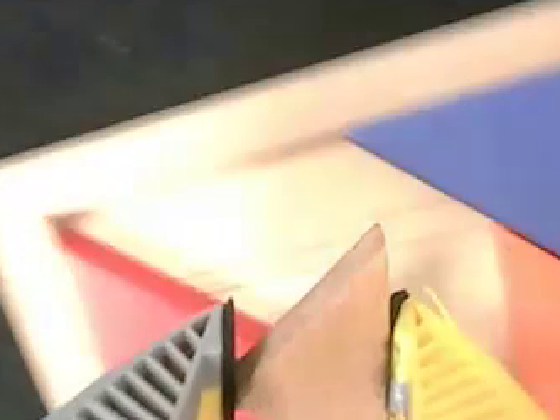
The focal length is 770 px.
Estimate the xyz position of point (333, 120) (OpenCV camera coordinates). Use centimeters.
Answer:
(0.9, -1.6, 13.5)

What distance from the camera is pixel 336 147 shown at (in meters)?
0.14

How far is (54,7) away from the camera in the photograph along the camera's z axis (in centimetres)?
12.9

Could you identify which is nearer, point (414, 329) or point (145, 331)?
point (414, 329)

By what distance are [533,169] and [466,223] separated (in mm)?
16

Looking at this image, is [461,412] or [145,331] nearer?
[461,412]

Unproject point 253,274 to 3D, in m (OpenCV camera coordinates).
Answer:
(-0.005, 0.012, 0.148)

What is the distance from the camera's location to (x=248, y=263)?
0.484 ft

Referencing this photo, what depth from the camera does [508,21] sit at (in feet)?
0.43

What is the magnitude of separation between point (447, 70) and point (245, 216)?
45 millimetres

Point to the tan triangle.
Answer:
[326, 366]

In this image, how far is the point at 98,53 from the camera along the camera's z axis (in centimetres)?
13.2

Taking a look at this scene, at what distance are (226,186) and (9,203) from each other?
0.129 ft

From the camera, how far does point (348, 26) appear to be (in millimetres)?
134

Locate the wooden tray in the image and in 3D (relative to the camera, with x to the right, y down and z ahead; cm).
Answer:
(312, 98), at (0.6, -1.9, 13.2)

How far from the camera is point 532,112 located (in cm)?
13.8

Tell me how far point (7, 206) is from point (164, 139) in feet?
0.10

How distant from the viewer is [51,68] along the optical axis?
13.2 cm
